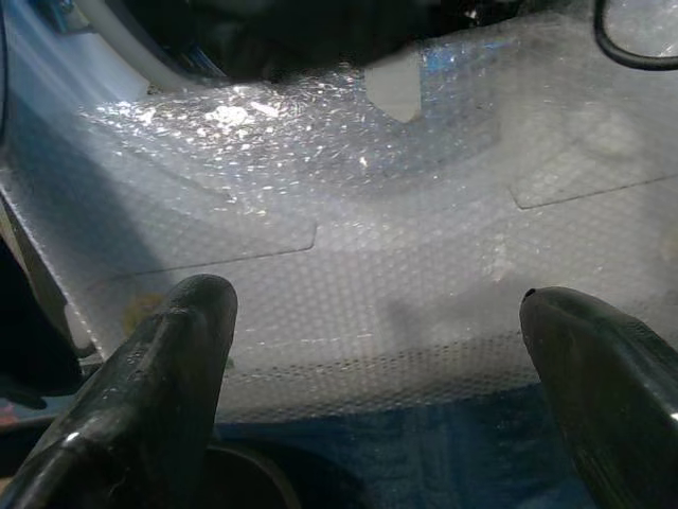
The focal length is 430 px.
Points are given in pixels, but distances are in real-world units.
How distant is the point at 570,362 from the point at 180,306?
7.4cm

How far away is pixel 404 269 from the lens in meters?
0.30

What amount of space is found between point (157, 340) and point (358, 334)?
0.27 metres

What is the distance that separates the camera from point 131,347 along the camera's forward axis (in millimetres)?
67

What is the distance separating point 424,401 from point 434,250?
5.90 inches

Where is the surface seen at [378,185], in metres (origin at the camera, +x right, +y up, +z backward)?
(0.022, 0.045, -0.277)

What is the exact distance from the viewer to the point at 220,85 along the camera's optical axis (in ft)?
0.88

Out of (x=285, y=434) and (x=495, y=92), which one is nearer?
(x=495, y=92)

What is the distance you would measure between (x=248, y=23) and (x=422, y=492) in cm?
41.7

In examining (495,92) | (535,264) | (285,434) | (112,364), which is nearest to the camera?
(112,364)

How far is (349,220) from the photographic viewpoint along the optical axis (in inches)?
11.24

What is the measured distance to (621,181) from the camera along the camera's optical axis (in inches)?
11.30

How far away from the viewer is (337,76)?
0.838ft

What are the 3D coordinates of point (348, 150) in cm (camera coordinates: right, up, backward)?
(0.3, 6.6, -26.8)

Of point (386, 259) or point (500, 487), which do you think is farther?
point (500, 487)

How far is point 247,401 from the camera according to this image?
36.8 cm

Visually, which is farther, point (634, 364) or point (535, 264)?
point (535, 264)

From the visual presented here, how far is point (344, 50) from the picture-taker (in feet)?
0.79

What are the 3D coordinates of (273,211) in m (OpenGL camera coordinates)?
(-0.046, 0.029, -0.284)

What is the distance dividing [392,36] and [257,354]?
9.64 inches

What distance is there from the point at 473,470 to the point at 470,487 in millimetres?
19

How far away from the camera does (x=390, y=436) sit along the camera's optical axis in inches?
15.43

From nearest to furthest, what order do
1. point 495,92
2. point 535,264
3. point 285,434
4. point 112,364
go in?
point 112,364
point 495,92
point 535,264
point 285,434
